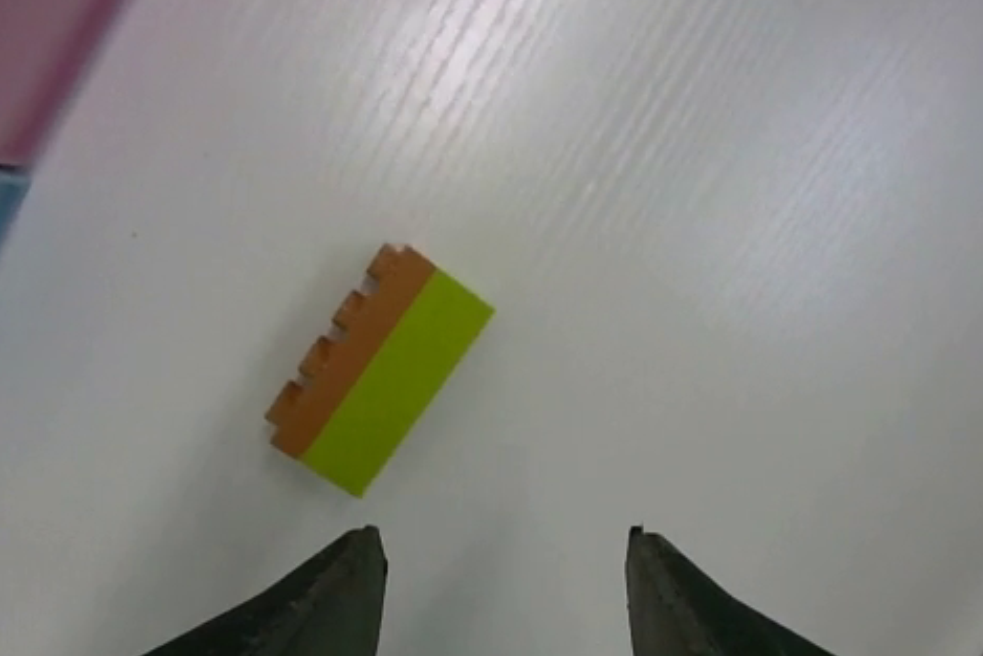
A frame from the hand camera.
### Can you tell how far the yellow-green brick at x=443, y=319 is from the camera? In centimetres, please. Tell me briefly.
The range from the camera to the yellow-green brick at x=443, y=319 is 21.5 cm.

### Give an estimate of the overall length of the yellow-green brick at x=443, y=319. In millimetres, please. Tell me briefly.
Physically, the yellow-green brick at x=443, y=319 is about 62 mm in length.

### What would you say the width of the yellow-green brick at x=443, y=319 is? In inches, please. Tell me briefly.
The yellow-green brick at x=443, y=319 has a width of 0.7 in.

